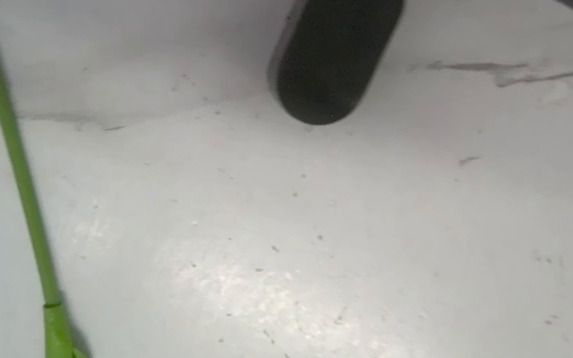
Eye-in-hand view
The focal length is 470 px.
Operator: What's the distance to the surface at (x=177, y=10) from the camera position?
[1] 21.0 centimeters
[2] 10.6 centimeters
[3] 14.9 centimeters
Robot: 3
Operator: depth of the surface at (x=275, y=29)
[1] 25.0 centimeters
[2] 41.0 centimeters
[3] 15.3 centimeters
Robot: 3
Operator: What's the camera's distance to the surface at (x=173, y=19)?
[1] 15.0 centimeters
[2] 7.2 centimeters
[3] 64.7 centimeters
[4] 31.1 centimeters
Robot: 1
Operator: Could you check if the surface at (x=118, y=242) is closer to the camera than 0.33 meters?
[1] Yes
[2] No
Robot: 1
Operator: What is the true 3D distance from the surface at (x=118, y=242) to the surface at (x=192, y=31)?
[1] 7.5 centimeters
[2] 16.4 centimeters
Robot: 1
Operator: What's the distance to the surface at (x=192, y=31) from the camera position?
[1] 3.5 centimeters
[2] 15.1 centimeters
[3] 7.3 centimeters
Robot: 2
